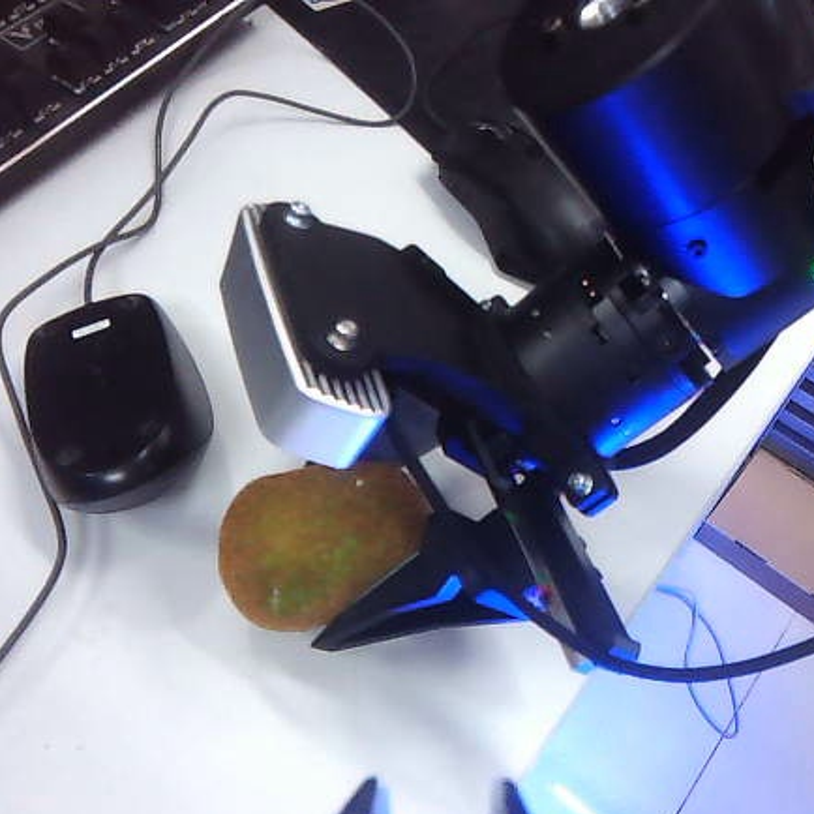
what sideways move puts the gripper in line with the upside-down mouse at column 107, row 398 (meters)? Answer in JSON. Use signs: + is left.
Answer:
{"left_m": 0.137}
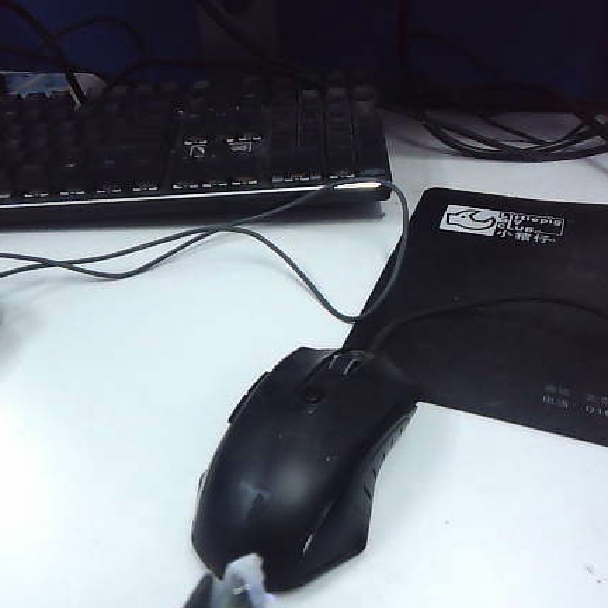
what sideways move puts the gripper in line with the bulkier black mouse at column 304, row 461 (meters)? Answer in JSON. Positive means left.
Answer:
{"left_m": -0.015}
